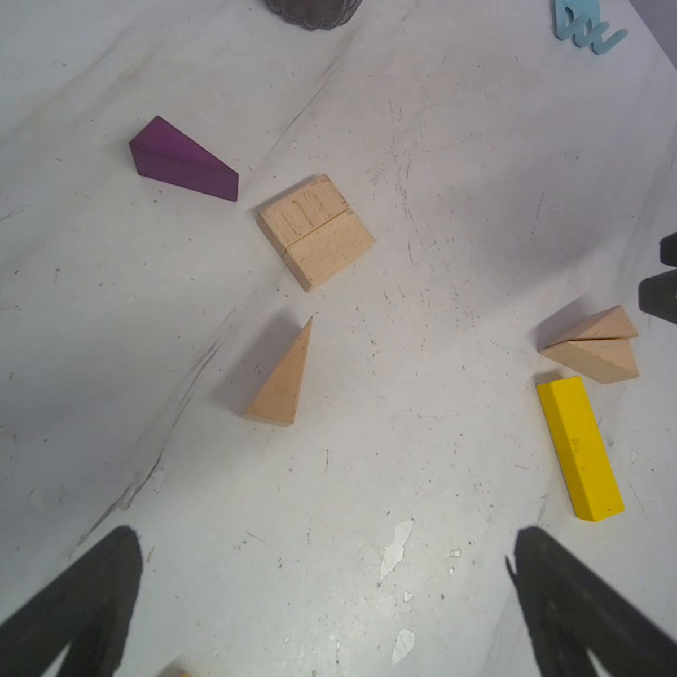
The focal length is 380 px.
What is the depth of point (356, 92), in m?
0.31
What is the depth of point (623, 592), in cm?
26.1
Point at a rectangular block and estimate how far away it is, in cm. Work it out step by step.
Position in the image: (567, 410)
Opposite edges: (558, 456), (602, 441)
Size in pixels = √((602 - 558)² + (456 - 441)²) = 46 px
True size ≈ 3.3 cm
Distance from the camera = focal length × true size / size in pixels = 380 × 3.3 / 46 = 27.3 cm
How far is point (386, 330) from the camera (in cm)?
26.1
